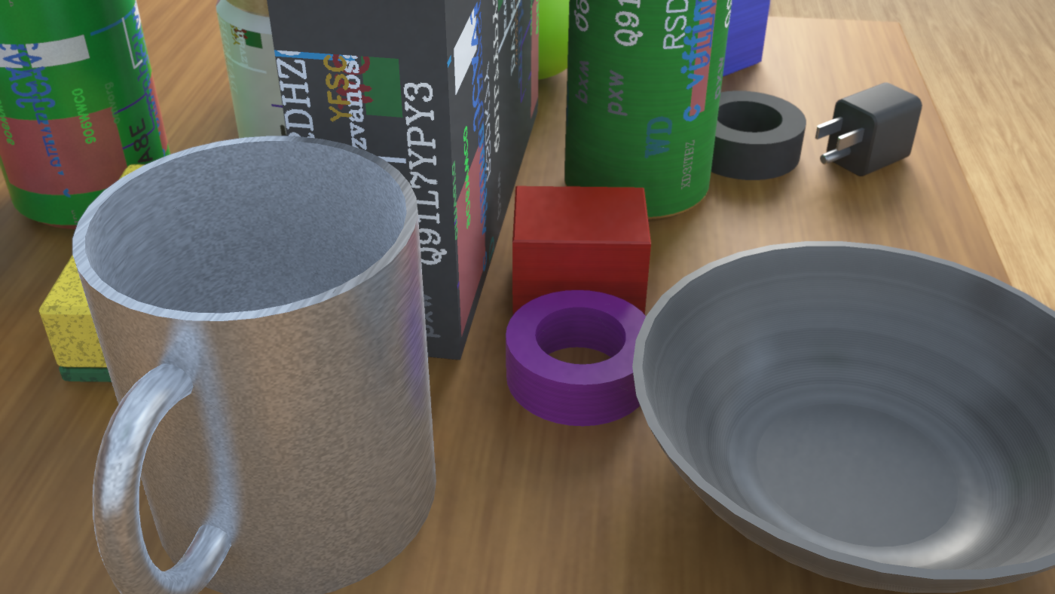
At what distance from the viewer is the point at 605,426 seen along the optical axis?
0.369 m

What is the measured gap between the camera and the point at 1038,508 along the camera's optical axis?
32.0 centimetres

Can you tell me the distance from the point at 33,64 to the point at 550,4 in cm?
24.2

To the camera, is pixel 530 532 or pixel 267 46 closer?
pixel 530 532

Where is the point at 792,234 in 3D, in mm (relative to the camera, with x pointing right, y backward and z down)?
(114, -464, -27)

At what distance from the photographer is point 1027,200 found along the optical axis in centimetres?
202.5

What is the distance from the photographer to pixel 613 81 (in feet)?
1.414

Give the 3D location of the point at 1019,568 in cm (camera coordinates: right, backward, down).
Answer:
(12.2, -26.8, 6.8)

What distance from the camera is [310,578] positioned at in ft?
1.008

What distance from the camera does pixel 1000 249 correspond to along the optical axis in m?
1.896

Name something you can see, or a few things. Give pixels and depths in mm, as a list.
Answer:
- bowl (861,411): 369 mm

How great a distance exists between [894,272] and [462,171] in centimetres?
15.6

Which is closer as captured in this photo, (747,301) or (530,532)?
(530,532)

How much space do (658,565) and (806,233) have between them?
19.7cm

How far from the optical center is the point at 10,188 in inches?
18.04

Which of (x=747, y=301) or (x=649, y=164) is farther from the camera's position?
(x=649, y=164)

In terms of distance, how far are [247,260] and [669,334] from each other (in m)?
0.138

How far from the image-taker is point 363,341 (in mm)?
271
